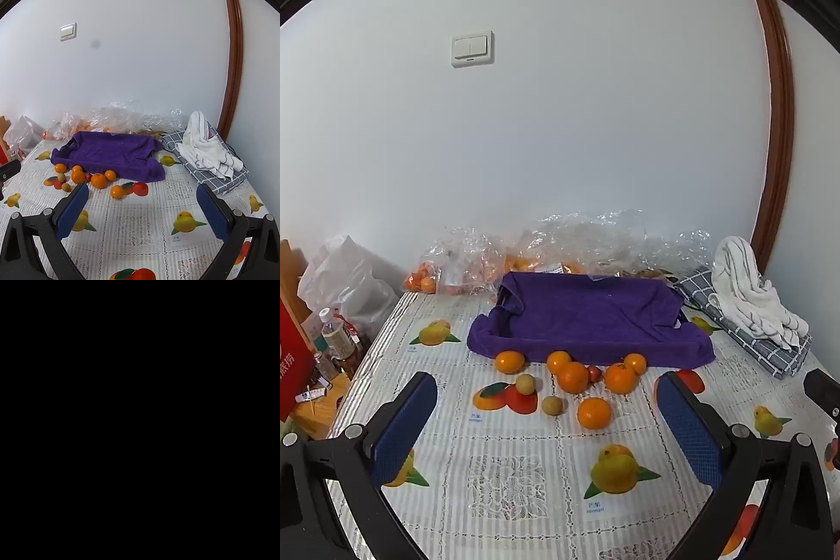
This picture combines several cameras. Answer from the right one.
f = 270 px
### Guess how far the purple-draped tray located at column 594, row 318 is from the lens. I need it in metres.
Around 0.462 m.

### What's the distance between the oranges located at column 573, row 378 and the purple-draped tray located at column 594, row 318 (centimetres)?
Close to 16.3 cm.

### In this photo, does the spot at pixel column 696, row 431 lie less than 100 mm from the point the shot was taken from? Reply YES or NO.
YES

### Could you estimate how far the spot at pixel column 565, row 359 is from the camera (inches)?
Its depth is about 13.6 in.

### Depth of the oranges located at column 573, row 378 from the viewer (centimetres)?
The camera is 31.4 cm from the oranges located at column 573, row 378.

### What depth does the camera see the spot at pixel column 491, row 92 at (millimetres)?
About 441 mm.

